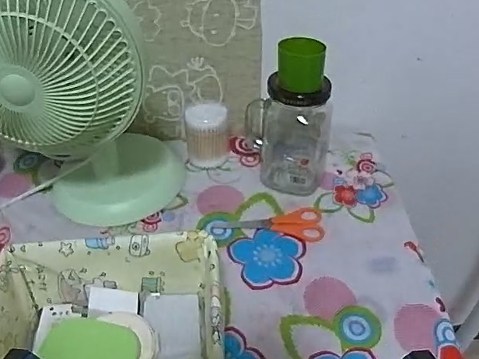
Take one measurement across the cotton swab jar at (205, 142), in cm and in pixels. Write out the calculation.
Real size ~ 8.7 cm
Endpoints: (205, 102), (206, 167)
Size in pixels = sqrt((206 - 205)**2 + (167 - 102)**2) = 65 px
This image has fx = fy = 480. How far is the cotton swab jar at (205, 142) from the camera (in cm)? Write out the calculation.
Depth = focal length * real size / size in pixels = 480 * 8.7 / 65 = 64.2 cm
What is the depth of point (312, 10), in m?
0.58
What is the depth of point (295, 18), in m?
0.59
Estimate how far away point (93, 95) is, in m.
0.41
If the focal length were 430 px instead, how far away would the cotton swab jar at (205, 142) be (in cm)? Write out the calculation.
Depth = focal length * real size / size in pixels = 430 * 8.7 / 65 = 57.6 cm
